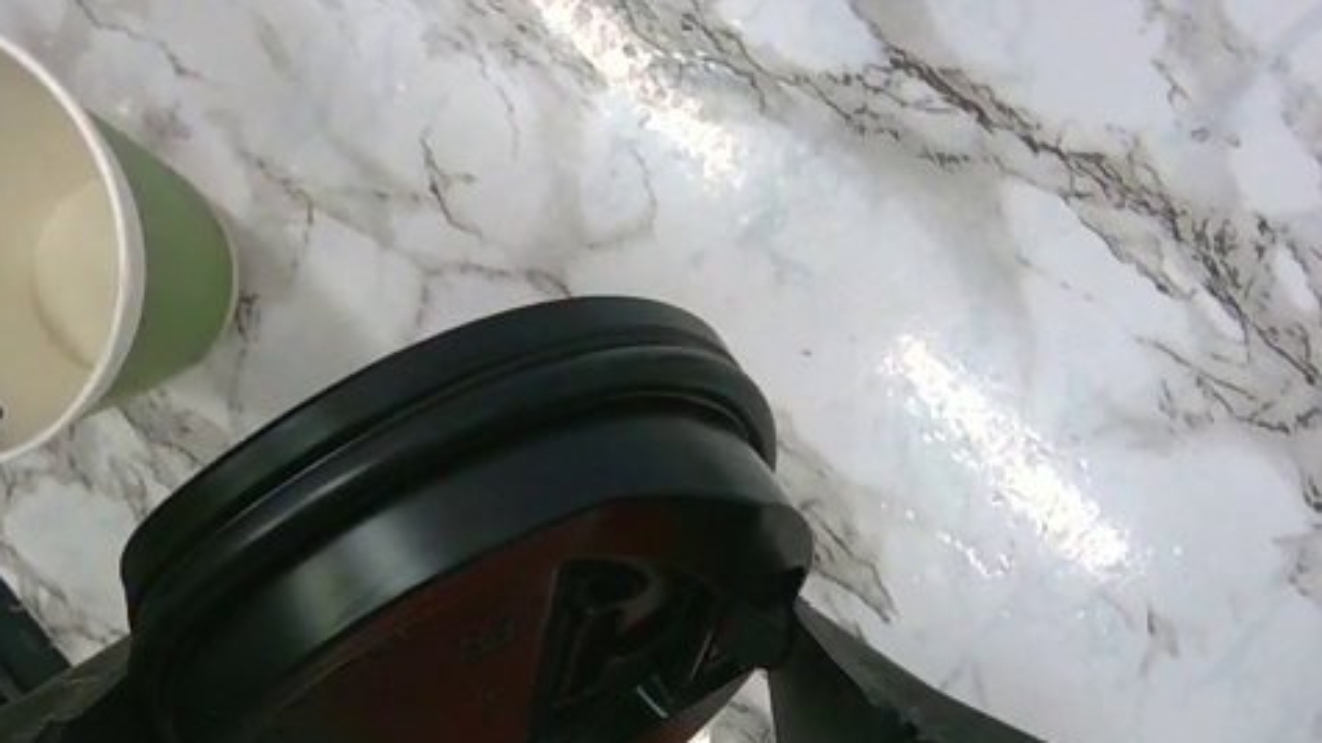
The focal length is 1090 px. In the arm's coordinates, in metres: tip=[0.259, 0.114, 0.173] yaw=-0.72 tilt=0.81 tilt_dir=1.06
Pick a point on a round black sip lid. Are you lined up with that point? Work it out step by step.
Round black sip lid: pixel (541, 561)
Spot straight below the gripper: (489, 634)
Gap right in the picture ≈ 0.016 m
Gap up in the picture ≈ 0.017 m
Picture right, in the arm's axes = (cos(yaw), sin(yaw)) = (cos(-0.72), sin(-0.72)) = (0.752, -0.659)
Picture up, in the arm's axes = (-sin(yaw), cos(yaw)) = (0.659, 0.752)
Move = gap right × picture right + gap up × picture up = 0.016 × (0.752, -0.659) + 0.017 × (0.659, 0.752) = (0.023, 0.002) m
New position = tip + move = (0.259, 0.114) + (0.023, 0.002) = (0.282, 0.116) m
Distance to move = √(0.023² + 0.002²) = 0.023 m
Lined up (within 0.02 m)? 0.023 ≥ 0.02, so no
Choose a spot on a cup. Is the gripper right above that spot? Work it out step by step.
Cup: pixel (67, 270)
Spot straight below the gripper: (489, 634)
Gap right in the picture ≈ -0.154 m
Gap up in the picture ≈ 0.070 m
Picture right, in the arm's axes = (cos(yaw), sin(yaw)) = (cos(-0.72), sin(-0.72)) = (0.752, -0.659)
Picture up, in the arm's axes = (-sin(yaw), cos(yaw)) = (0.659, 0.752)
Move = gap right × picture right + gap up × picture up = -0.154 × (0.752, -0.659) + 0.070 × (0.659, 0.752) = (-0.070, 0.154) m
New position = tip + move = (0.259, 0.114) + (-0.070, 0.154) = (0.189, 0.268) m
Distance to move = √((-0.070)² + 0.154²) = 0.169 m
Lined up (within 0.02 m)? 0.169 ≥ 0.02, so no
